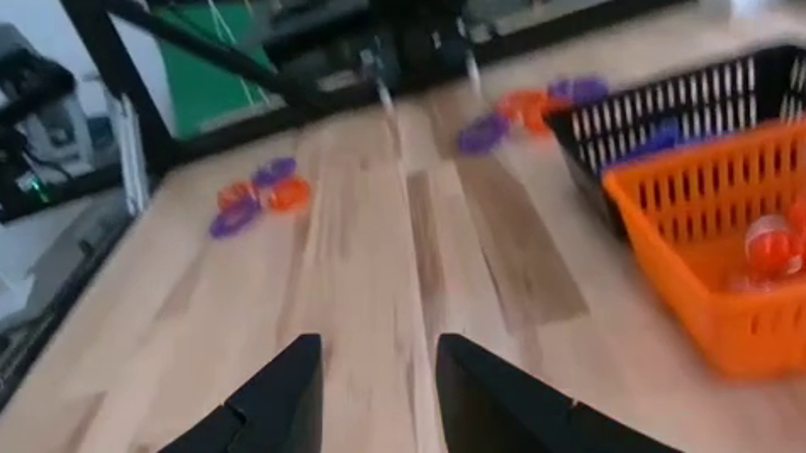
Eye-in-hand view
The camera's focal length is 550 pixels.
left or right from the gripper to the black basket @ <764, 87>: right
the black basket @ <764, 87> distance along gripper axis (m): 0.271
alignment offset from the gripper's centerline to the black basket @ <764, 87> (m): right 0.265 / up 0.037
